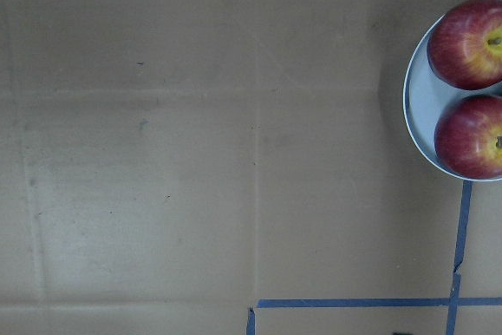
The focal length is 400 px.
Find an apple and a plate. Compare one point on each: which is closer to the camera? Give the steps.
Apple: at (472, 129), depth ≈ 36.4 cm
Plate: at (427, 95), depth ≈ 41.3 cm
Depths: 36.4 < 41.3
Closer: apple
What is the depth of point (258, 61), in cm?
41.4
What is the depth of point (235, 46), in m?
0.411
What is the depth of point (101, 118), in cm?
42.6
